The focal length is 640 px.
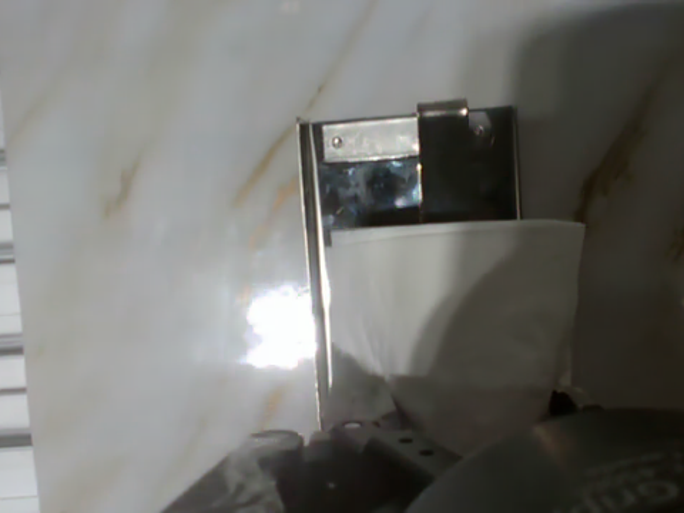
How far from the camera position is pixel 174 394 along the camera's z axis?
312mm

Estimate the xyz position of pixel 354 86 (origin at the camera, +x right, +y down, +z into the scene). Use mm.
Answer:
(6, -81, 307)

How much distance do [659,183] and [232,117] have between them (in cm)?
20.4

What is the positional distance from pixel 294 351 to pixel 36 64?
184 millimetres

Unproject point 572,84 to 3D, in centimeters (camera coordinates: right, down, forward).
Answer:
(10.9, -8.1, 30.4)

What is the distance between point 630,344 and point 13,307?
11.66 inches

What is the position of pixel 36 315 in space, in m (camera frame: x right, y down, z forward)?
(-0.147, 0.029, 0.315)

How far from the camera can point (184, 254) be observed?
0.312 meters

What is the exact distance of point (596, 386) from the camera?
1.003 feet

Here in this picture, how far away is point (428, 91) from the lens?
307mm

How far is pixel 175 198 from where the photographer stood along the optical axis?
0.311m

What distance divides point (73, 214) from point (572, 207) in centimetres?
23.8

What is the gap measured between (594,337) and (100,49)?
27.2 centimetres

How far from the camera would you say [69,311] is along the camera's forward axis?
1.031 ft

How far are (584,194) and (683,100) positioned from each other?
6.3 cm

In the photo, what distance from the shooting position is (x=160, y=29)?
0.310 meters

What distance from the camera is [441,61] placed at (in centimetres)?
30.6

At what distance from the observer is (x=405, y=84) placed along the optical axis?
1.006 feet
